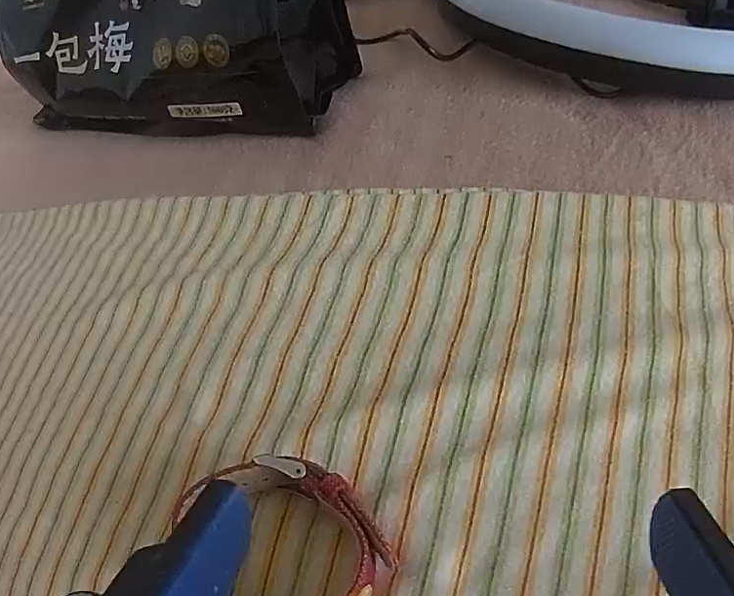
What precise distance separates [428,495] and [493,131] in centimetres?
17.3

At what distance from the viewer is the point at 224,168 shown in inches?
11.35

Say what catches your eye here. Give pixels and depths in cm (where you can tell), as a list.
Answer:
- ring light [635, 9]
- black snack bag [167, 9]: 26.7 cm

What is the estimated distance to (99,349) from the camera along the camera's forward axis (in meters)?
0.227

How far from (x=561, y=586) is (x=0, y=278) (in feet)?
0.943

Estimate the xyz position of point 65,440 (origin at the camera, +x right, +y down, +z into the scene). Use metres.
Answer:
(-0.116, 0.052, 0.204)

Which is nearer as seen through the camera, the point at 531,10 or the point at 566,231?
the point at 566,231

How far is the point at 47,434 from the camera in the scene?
0.207 metres

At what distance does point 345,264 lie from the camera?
226 millimetres

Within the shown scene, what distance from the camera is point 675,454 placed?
0.518 feet

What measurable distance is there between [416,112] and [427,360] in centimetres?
14.5

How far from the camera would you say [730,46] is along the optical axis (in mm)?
235

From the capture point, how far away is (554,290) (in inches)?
7.94

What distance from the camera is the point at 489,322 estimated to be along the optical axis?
19.9cm

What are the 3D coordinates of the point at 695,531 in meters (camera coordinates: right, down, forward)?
(0.053, 0.038, 0.082)

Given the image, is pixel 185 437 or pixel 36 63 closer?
pixel 185 437

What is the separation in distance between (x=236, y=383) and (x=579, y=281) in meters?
0.125

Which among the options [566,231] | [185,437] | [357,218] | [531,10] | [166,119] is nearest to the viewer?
[185,437]
